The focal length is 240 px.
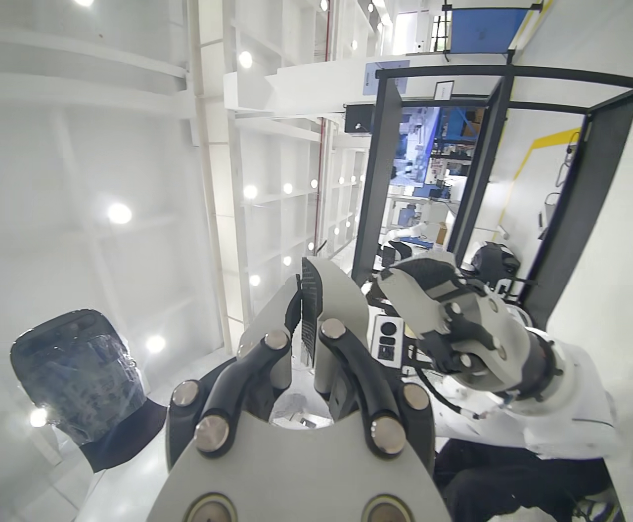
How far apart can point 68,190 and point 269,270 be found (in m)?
2.687

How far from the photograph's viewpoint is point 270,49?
3.242 meters

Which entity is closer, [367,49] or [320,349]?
[320,349]

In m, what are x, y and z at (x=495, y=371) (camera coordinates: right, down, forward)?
(0.122, 0.077, 0.153)

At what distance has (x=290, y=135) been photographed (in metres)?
3.909

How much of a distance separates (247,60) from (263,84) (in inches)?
13.43

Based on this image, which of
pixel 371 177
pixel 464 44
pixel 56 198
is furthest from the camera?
pixel 464 44

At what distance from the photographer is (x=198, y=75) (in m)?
2.705

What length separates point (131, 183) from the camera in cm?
241.0

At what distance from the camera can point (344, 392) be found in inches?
2.97

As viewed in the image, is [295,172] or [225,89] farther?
[295,172]

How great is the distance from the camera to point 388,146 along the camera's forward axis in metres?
0.835

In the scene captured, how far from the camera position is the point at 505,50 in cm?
253.7

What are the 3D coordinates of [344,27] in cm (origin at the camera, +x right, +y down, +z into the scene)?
(56.6, -399.1, 390.8)

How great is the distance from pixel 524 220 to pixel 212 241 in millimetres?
3323

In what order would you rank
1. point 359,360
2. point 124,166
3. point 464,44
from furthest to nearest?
point 464,44
point 124,166
point 359,360

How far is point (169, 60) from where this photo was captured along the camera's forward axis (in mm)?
2499

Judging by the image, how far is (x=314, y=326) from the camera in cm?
10.5

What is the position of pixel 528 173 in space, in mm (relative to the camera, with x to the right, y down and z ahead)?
(1990, -764, 2069)

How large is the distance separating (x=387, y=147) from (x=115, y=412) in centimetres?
97.0

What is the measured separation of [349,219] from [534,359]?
17.199 feet

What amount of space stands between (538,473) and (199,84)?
398.9 cm

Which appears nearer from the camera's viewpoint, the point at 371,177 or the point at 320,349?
the point at 320,349
